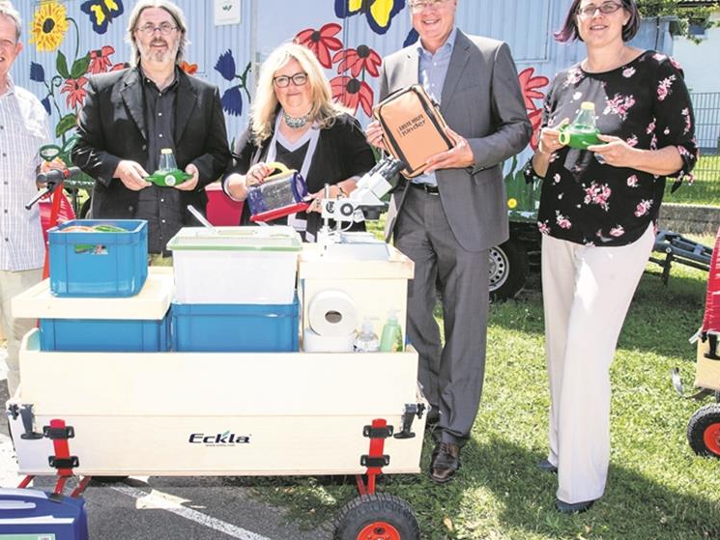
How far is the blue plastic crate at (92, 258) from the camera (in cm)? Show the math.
Endpoints: (48, 258), (149, 259)
Physical size: about 32.8 cm
Apparent size = sqrt((149 - 48)^2 + (259 - 258)^2) = 101 px
Focal length: about 690 px
Distance = focal length * physical size / apparent size = 690 * 32.8 / 101 = 224.1 cm
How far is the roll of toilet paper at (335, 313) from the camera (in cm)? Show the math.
Endpoints: (306, 313), (358, 313)
Physical size: about 17.2 cm
Apparent size = 358 - 306 = 52 px
Distance = focal length * physical size / apparent size = 690 * 17.2 / 52 = 228.2 cm
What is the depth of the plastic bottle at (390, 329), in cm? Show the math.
Endpoints: (393, 311), (393, 352)
Physical size: about 14.0 cm
Apparent size = 352 - 311 = 41 px
Distance = focal length * physical size / apparent size = 690 * 14.0 / 41 = 235.6 cm
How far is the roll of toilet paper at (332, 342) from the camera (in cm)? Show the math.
Endpoints: (303, 340), (354, 344)
Physical size: about 17.1 cm
Apparent size = sqrt((354 - 303)^2 + (344 - 340)^2) = 51 px
Distance = focal length * physical size / apparent size = 690 * 17.1 / 51 = 231.4 cm
